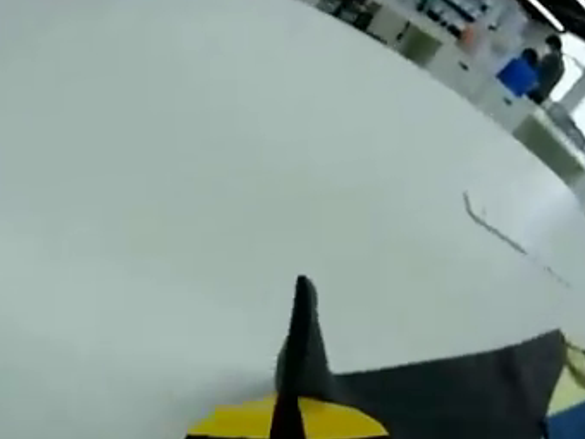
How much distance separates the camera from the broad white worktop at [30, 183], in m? 0.223m
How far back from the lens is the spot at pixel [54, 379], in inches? 6.0in
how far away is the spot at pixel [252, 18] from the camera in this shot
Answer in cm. 61.4cm
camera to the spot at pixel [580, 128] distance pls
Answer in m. 3.853m
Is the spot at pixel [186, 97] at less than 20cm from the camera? no
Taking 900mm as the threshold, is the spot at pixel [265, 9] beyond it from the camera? no
